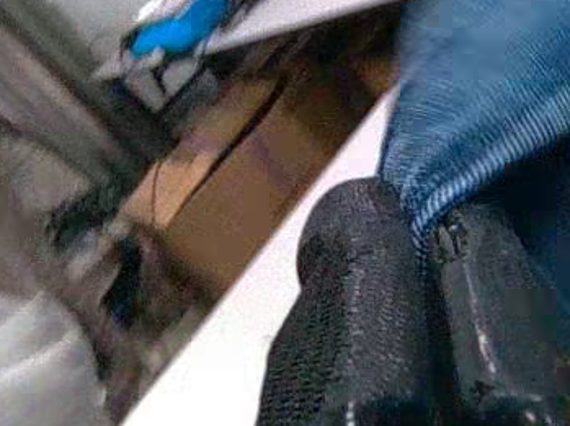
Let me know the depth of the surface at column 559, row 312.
approximately 0.067 meters
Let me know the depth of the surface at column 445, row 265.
approximately 0.075 meters
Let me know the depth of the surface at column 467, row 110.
approximately 0.094 meters
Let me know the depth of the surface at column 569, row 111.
approximately 0.096 meters
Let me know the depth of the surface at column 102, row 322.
approximately 1.218 meters
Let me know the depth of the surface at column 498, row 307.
approximately 0.065 meters
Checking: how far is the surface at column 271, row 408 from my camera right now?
approximately 0.064 meters
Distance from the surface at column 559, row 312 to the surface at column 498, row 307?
approximately 0.007 meters
